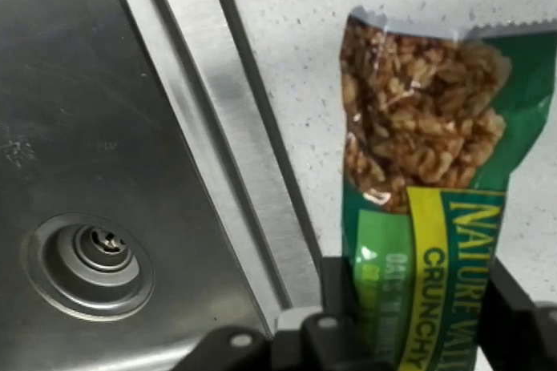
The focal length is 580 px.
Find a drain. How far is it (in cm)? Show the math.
Pixel: (85, 258)
Edge pixels: (24, 251), (153, 283)
Span in the image = √((153 − 24)² + (283 − 251)²) = 133 px
Real span ≈ 11.6 cm
Distance = focal length × real span ÷ span in the image = 580 × 11.6 ÷ 133 = 50.6 cm
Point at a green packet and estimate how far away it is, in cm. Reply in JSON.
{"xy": [448, 92], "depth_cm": 12.3}
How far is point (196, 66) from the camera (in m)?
0.29
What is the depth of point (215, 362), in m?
0.11
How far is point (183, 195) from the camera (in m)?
0.48
